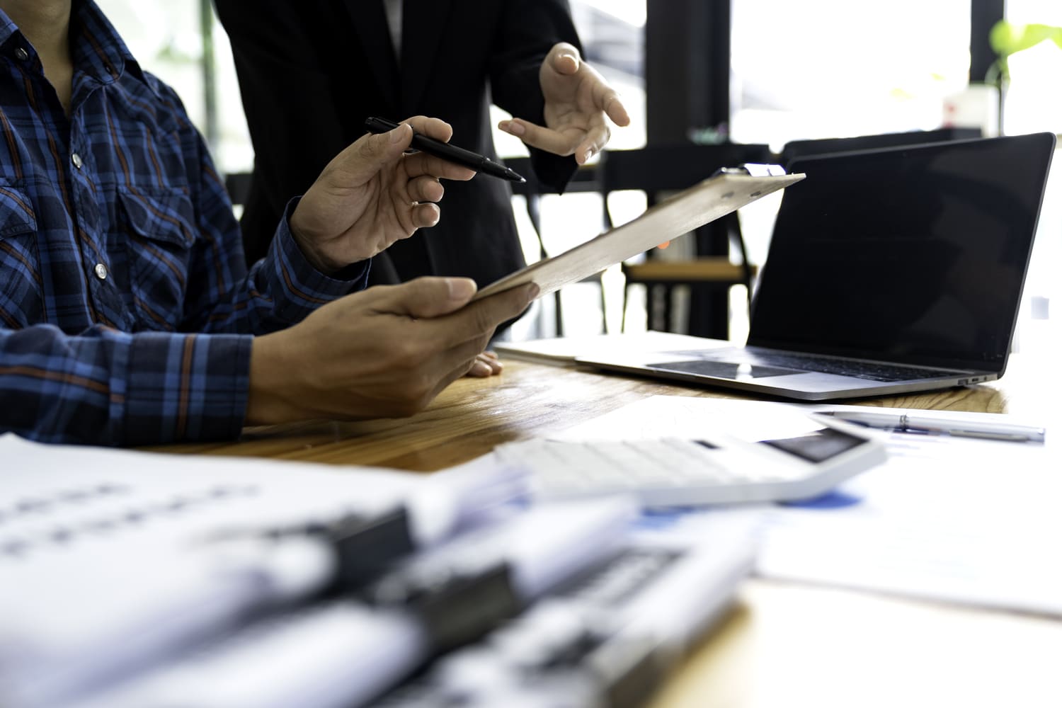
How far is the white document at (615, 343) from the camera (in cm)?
109.0
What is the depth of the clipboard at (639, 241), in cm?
59.1
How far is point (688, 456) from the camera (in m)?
0.440
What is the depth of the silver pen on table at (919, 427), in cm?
60.0
